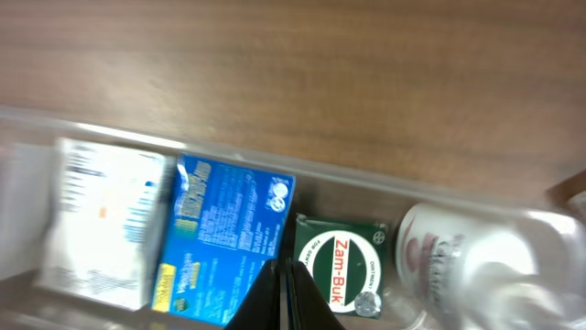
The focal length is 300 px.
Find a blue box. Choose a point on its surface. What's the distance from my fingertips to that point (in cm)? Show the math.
Where the fingertips would meet: at (289, 273), depth ~ 9.5 cm
Blue box: at (231, 204), depth ~ 20.2 cm
Forward = object depth - fingertip depth = 20.2 - 9.5 = 10.7 cm
Right of the fingertips ~ -4.0 cm
Down from the fingertips ~ -0.7 cm
Straight-line distance = sqrt(forward**2 + right**2 + down**2) = sqrt(10.7**2 + (-4.0)**2 + (-0.7)**2) = 11.4 cm
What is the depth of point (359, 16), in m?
0.233
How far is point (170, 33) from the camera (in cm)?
24.1
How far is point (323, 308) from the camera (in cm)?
6.2
